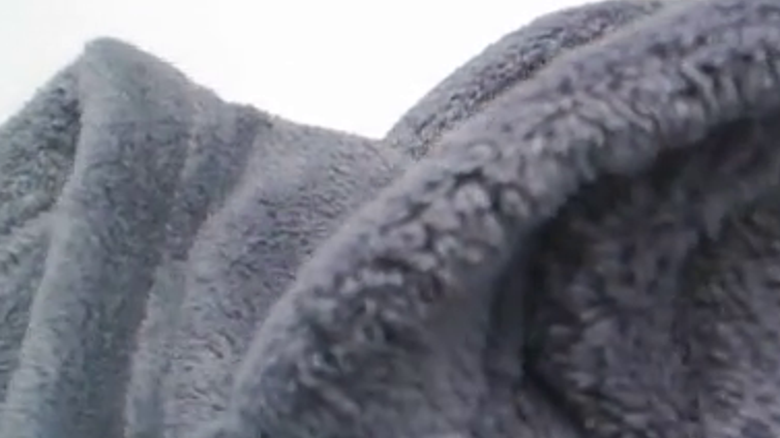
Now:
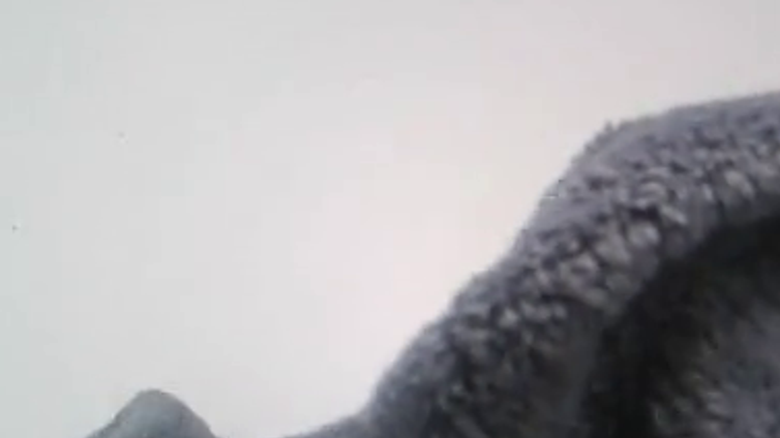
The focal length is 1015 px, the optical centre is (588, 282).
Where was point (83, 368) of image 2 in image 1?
out of view
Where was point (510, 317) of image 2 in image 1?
moved
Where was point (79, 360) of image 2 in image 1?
out of view
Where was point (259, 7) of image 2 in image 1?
out of view
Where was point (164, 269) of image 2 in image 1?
out of view
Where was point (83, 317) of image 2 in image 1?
out of view
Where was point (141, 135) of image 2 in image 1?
out of view
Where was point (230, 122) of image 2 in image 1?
out of view
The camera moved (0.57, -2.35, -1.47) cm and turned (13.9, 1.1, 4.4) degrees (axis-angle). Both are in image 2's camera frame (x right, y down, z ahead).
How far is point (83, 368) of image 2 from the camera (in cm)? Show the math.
In image 1: out of view, so can't triangulate
Depth by eye ≈ 24.2 cm
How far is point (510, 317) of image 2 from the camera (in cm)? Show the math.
In image 1: it moved, so can't triangulate
Depth by eye ≈ 9.6 cm
